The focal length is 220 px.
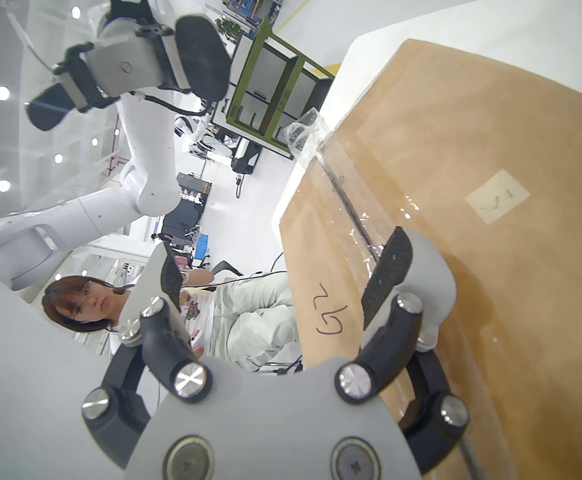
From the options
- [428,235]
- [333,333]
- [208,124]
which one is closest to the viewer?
[428,235]

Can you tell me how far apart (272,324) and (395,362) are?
0.738m

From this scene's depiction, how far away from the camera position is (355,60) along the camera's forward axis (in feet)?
1.716

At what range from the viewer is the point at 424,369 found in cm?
7.0

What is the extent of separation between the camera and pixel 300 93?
5.573 ft

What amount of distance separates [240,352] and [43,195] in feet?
20.287

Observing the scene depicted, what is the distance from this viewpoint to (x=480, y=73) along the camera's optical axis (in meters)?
0.110

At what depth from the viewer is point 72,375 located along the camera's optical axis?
0.260 metres

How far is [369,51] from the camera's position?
0.481 meters

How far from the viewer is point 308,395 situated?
0.188ft

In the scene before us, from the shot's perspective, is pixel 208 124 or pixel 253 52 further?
pixel 208 124

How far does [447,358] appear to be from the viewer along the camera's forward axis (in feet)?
0.315

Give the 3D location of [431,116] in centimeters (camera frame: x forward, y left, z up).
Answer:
(13.4, -9.7, 7.5)

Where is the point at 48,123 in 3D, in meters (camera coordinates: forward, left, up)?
(0.149, 0.175, 0.081)

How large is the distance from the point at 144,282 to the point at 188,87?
0.562ft

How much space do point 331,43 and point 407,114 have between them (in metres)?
2.720

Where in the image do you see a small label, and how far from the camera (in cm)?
(497, 196), 9.4 cm

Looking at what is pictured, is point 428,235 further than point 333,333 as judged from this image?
No
